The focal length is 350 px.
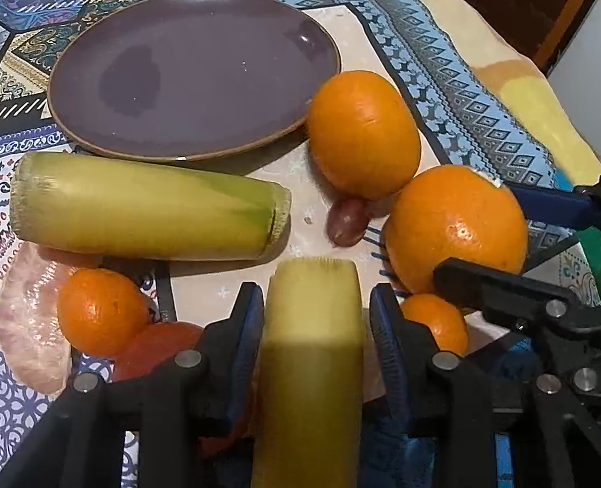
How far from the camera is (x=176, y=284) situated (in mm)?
150

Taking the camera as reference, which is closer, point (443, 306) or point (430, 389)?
point (430, 389)

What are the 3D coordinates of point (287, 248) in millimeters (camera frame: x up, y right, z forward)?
(-2, -6, 161)

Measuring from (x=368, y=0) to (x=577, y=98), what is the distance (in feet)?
3.814

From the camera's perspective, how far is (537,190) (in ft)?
0.467

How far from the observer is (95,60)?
0.623 ft

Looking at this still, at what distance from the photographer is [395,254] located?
0.141 metres

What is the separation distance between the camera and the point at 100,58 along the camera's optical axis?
0.632 feet

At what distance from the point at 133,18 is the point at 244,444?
0.290m

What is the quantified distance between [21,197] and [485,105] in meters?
0.293

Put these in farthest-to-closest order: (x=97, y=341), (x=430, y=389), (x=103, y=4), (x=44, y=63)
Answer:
(x=103, y=4), (x=44, y=63), (x=97, y=341), (x=430, y=389)

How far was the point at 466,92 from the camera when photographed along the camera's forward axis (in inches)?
9.17

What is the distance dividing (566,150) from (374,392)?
0.255m

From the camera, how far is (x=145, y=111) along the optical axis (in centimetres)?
18.3

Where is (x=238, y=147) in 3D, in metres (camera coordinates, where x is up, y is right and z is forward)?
(0.046, -0.030, 0.162)

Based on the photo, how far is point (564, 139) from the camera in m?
0.233

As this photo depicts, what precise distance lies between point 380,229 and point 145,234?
11.0cm

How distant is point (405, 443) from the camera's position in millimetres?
122

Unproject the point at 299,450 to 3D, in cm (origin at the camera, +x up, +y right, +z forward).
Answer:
(-6.4, -0.1, 9.5)

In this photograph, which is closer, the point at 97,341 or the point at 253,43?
the point at 97,341

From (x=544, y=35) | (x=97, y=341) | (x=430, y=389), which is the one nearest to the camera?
(x=430, y=389)

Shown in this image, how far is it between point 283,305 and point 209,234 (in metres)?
0.040

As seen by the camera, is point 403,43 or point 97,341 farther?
point 403,43
